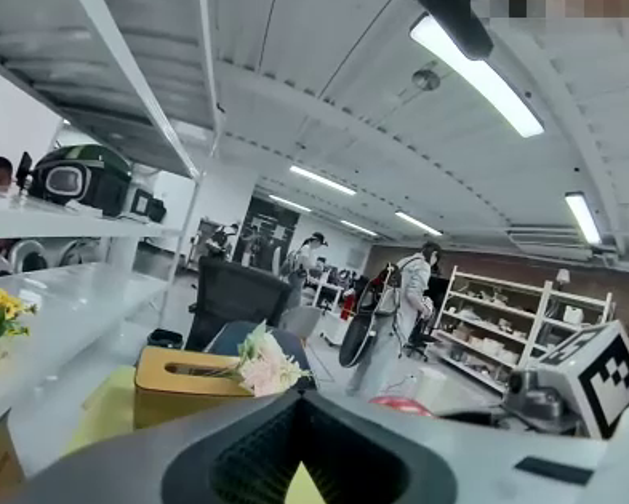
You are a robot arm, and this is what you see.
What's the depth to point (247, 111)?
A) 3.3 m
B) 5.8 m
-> A)
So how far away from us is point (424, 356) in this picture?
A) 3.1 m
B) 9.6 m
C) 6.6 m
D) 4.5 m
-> D)
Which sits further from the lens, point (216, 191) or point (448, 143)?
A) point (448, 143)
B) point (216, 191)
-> B)
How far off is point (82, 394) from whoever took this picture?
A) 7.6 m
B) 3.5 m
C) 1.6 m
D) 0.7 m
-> D)
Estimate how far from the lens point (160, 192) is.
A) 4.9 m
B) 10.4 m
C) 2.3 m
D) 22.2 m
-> A)
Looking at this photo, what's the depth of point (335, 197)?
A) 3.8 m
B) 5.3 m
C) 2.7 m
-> B)
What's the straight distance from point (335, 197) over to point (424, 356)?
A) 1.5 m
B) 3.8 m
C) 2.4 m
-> B)
